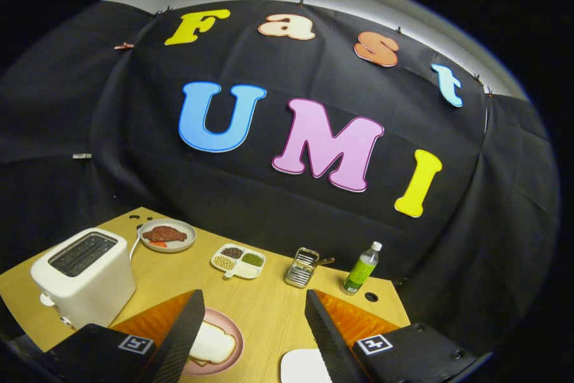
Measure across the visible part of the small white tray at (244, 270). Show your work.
Actual size ≈ 16.3 cm
Edge pixels: (213, 254), (260, 272)
Size in pixels = √((260 - 213)² + (272 - 254)²) = 50 px
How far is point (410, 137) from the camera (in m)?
0.61
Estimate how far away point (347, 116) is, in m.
0.63
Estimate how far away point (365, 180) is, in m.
0.70
